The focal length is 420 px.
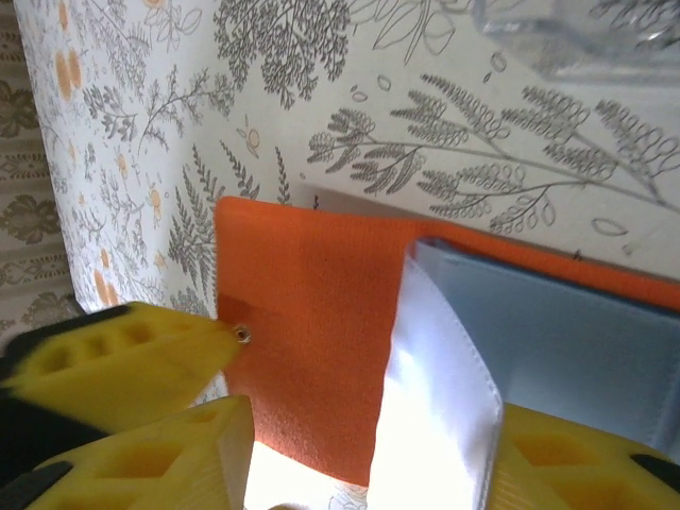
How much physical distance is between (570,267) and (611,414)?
33 mm

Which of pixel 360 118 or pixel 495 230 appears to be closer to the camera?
pixel 495 230

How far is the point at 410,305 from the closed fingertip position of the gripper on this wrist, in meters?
0.037

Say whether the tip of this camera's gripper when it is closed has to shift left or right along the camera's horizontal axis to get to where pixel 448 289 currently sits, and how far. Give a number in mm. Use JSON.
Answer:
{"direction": "right", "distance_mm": 27}

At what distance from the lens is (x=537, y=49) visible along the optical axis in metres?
0.089

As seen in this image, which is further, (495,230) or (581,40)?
(495,230)

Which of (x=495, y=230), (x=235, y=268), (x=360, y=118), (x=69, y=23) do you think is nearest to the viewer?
(x=495, y=230)

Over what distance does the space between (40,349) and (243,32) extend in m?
0.134

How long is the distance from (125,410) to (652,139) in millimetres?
162

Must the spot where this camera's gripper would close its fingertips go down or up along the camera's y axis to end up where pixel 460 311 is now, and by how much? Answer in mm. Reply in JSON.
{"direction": "up", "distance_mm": 21}

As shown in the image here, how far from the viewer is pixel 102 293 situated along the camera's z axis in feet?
1.410

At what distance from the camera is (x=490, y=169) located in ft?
0.338

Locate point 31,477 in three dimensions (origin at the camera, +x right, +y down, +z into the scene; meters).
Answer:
(-0.046, 0.033, 0.061)

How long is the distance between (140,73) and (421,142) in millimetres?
201

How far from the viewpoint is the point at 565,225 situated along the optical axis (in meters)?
0.093

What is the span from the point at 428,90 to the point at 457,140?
16 mm

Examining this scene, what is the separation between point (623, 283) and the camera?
86 millimetres

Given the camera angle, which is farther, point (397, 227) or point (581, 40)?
point (397, 227)

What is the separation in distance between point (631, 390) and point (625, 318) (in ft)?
0.051

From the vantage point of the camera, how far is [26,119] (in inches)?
20.51

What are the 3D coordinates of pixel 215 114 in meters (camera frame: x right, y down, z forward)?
(-0.059, -0.065, 0.191)

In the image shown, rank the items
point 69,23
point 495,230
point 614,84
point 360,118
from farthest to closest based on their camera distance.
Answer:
point 69,23
point 360,118
point 495,230
point 614,84

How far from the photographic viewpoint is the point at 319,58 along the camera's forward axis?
13.6 cm

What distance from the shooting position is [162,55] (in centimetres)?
21.6

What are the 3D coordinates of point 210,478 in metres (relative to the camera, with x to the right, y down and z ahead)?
(-0.022, 0.037, 0.067)

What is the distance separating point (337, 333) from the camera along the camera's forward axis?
14.0cm

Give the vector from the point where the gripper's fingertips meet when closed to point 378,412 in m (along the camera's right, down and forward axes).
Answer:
(0.011, 0.018, 0.047)
